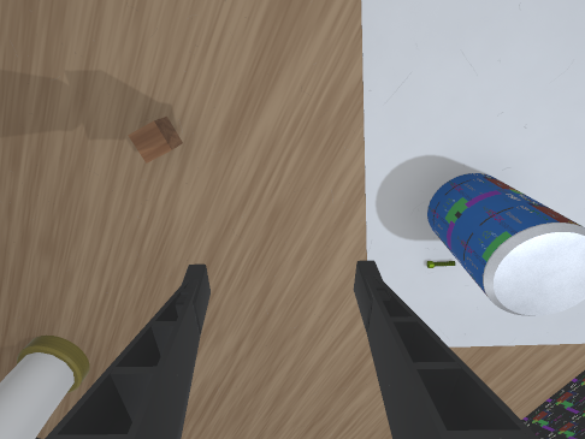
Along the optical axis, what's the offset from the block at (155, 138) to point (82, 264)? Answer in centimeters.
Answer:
9.7 cm
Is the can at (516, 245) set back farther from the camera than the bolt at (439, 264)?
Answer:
No
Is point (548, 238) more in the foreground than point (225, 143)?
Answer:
Yes
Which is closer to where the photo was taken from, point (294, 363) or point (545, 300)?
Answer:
Point (545, 300)
